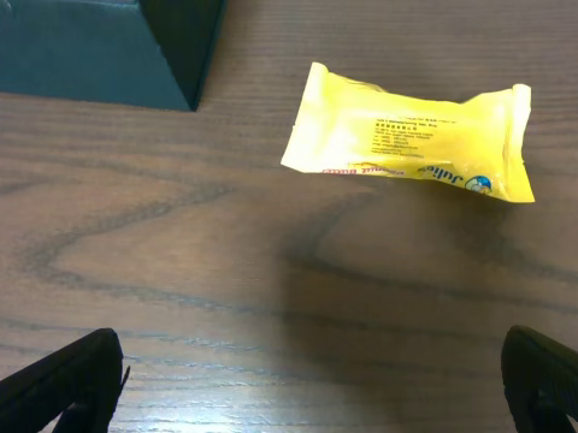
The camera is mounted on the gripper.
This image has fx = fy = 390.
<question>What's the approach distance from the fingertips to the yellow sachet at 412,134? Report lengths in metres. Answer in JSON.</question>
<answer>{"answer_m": 0.126}</answer>
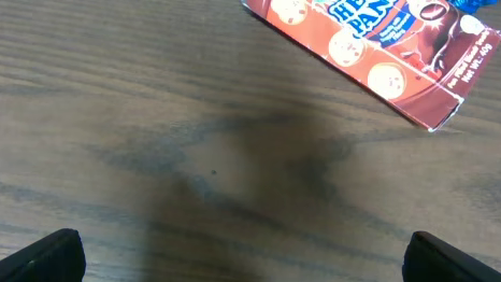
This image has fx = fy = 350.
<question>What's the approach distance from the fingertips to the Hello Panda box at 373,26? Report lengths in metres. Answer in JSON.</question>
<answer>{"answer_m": 0.134}</answer>
